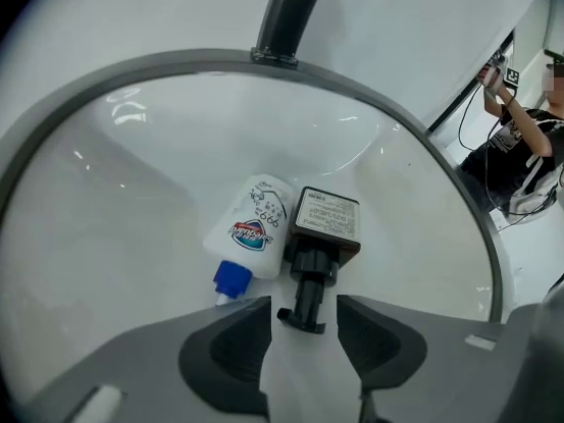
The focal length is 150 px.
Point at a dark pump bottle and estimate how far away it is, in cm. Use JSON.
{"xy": [323, 225], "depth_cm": 14.6}
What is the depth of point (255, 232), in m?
0.135
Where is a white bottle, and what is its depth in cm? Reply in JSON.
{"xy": [253, 231], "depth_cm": 13.4}
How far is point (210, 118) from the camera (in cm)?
12.0
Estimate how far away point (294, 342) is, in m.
0.146
